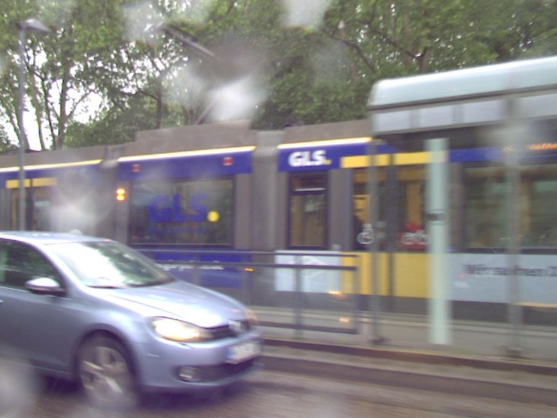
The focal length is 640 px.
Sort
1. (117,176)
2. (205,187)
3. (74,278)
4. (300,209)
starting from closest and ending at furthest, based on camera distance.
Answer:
(74,278) → (300,209) → (205,187) → (117,176)

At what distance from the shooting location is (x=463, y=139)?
8430mm

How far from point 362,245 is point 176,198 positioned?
3413 mm

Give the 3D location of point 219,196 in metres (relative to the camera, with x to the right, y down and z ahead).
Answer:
(-1.05, -0.20, 11.16)

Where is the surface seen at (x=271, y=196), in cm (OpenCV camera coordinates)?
(-16, -21, 1089)

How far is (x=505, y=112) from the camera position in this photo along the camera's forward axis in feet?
21.9

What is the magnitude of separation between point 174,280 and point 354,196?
4.23m

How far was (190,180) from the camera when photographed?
11397 mm

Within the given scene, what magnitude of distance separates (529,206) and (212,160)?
5.99 meters

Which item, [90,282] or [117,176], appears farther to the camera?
[117,176]

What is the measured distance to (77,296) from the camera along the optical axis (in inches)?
208

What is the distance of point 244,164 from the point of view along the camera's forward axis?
36.2 feet

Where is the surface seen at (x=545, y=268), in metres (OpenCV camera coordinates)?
(3.46, 0.76, 9.09)

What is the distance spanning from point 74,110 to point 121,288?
3886 centimetres

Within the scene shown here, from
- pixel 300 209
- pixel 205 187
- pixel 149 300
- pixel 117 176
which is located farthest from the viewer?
pixel 117 176

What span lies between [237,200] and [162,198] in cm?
156

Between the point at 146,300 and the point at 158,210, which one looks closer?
the point at 146,300

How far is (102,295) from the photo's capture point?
208 inches

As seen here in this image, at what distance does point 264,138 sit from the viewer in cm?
1124

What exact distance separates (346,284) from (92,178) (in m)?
5.53

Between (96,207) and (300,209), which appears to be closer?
(300,209)

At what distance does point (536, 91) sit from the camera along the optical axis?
6.61m

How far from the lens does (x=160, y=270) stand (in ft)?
21.8
